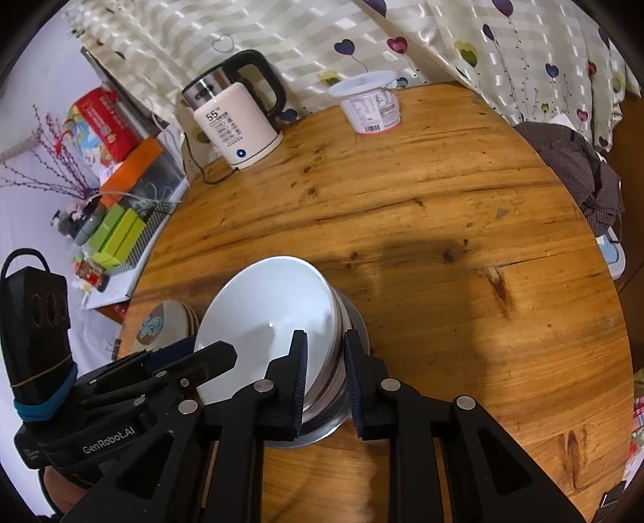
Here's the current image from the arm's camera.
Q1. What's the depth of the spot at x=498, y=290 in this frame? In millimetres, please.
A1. 160 millimetres

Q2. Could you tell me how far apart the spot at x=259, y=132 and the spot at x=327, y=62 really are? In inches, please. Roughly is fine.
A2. 10 inches

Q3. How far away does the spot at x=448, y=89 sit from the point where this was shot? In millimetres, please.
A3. 370 millimetres

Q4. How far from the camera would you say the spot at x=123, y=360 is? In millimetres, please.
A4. 144 millimetres

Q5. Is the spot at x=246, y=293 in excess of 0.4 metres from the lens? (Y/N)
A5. N

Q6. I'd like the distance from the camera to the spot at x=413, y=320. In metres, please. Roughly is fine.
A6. 0.18 metres

